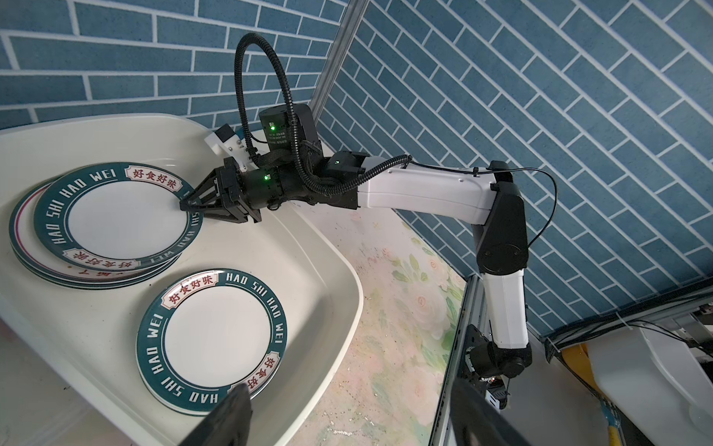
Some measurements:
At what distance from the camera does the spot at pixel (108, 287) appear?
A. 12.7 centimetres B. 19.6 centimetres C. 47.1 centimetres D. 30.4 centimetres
D.
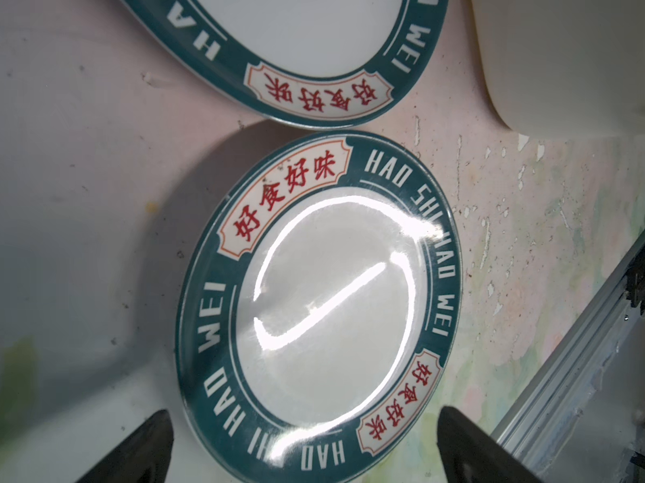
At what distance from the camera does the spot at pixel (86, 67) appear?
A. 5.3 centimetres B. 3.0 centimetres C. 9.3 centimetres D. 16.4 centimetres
C.
